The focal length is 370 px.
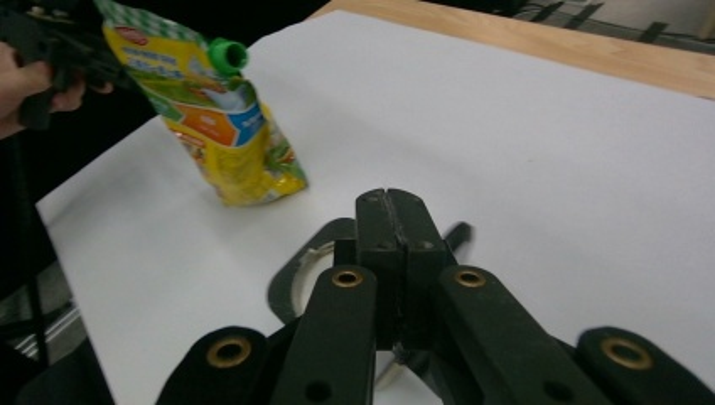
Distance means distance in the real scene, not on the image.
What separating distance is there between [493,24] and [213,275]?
0.44m

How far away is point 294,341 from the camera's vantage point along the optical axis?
0.06 metres

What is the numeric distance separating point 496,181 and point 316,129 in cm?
20.7

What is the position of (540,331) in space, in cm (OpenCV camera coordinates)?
(2.9, 2.0, 5.7)

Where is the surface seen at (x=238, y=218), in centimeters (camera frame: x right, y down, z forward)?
(-11.9, 1.7, 37.0)

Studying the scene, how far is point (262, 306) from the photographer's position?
0.995 ft

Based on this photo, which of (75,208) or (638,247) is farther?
(75,208)

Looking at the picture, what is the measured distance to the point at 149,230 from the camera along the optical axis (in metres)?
0.40

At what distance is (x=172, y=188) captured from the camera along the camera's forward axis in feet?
1.40

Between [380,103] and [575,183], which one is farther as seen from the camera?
[380,103]

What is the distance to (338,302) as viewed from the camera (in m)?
0.07

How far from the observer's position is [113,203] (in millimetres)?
441

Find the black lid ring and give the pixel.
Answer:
(307,264)

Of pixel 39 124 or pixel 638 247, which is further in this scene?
pixel 39 124

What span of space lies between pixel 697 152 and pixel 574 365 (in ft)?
1.07

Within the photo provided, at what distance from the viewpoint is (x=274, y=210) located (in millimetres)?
363

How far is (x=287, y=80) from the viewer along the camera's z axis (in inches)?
19.69

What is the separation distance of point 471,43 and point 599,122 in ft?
0.61
